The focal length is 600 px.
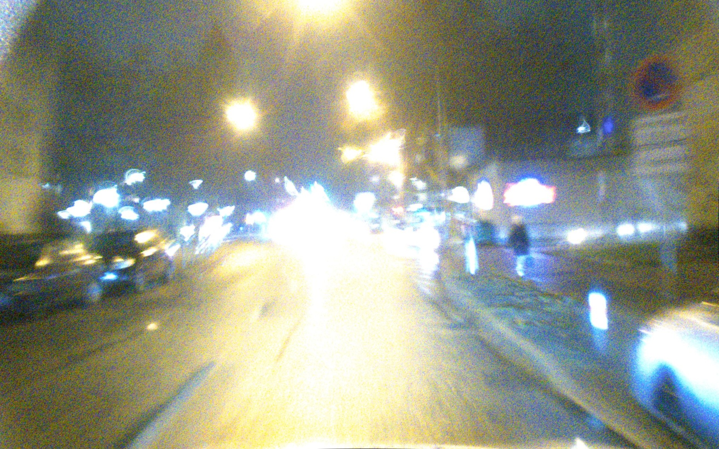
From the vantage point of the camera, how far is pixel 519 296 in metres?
11.1

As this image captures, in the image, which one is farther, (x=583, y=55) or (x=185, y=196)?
(x=185, y=196)

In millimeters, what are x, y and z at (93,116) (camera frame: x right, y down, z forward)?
(-22042, -8037, 49077)

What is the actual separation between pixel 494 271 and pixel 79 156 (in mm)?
43651

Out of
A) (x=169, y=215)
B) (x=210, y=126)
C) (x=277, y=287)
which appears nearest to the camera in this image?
(x=277, y=287)

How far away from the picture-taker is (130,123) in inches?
1933

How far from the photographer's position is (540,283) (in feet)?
43.7

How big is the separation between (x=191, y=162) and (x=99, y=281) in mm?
45096

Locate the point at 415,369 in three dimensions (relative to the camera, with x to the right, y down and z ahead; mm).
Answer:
(519, 1481, 6339)

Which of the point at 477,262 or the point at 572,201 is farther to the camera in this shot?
the point at 572,201

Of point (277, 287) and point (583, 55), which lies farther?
point (277, 287)

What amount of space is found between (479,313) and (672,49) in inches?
182

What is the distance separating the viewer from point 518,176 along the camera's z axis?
33.2m

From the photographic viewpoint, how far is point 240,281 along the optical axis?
15802 millimetres

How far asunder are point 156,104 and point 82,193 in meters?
22.6

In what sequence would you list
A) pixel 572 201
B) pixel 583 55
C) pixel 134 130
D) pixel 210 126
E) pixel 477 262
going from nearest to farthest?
pixel 583 55 < pixel 477 262 < pixel 572 201 < pixel 134 130 < pixel 210 126

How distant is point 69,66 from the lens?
14852mm

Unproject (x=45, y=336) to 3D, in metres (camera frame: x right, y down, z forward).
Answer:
(-4.46, 1.54, 8.42)

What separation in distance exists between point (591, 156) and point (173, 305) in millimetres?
7783

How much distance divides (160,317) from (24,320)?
7.39 ft

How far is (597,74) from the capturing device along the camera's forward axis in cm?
662

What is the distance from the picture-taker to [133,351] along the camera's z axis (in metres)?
7.05

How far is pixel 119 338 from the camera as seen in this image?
7.88 metres
